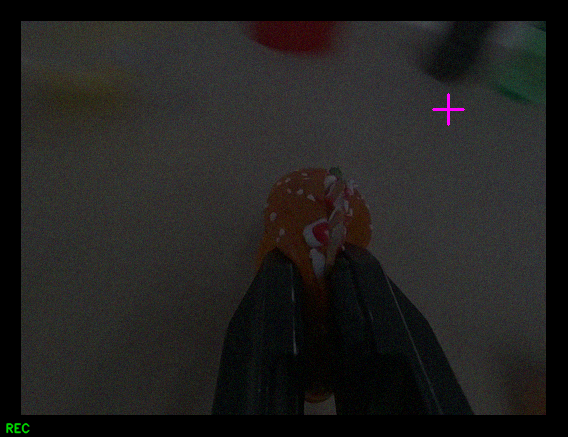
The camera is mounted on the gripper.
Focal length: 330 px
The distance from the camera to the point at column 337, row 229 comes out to 7.9 cm.
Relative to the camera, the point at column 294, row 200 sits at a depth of 8.6 cm.
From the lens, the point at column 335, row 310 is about 6.3 cm away.
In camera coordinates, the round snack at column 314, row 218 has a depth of 8.0 cm.
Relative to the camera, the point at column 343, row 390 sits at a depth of 6.2 cm.
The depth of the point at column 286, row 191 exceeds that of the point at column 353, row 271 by 2.2 cm.
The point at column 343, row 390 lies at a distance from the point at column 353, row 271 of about 2.3 cm.
